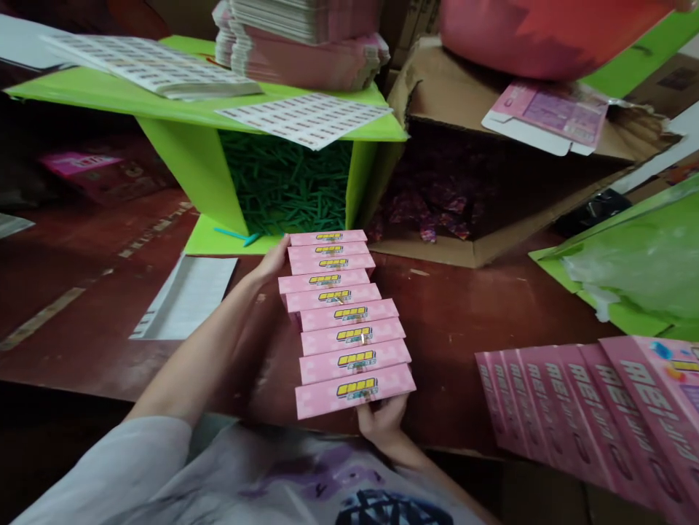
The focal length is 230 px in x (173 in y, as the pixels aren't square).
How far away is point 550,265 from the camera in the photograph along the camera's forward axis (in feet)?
2.24

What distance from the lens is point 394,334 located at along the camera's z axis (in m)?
0.30

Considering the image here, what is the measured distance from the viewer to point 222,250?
0.56 m

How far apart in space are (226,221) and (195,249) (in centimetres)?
11.3

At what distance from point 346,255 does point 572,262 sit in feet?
2.41

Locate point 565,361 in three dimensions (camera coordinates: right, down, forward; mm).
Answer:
(294, 178, 301)

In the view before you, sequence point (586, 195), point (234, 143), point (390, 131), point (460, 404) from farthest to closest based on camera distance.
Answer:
1. point (234, 143)
2. point (460, 404)
3. point (586, 195)
4. point (390, 131)

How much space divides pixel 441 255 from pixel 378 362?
460 millimetres

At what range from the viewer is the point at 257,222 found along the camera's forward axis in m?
0.63

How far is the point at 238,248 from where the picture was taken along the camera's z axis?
0.57 metres

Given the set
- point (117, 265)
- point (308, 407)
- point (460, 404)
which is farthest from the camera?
point (117, 265)

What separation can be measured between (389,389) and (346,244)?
10.66 inches

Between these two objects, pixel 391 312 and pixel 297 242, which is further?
pixel 297 242

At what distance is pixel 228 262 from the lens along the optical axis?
545 millimetres

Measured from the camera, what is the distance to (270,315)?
0.49m

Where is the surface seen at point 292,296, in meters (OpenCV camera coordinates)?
(-0.077, 0.061, 0.323)

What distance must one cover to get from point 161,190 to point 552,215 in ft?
3.17

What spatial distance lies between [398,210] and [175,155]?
1.687 ft

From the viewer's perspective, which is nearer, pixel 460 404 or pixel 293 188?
pixel 460 404

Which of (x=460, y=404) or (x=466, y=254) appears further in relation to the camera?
(x=466, y=254)

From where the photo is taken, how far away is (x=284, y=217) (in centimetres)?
64.3

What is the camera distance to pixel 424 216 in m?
0.67

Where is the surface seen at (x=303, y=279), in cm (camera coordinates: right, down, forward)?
(-6.6, 3.2, 34.4)
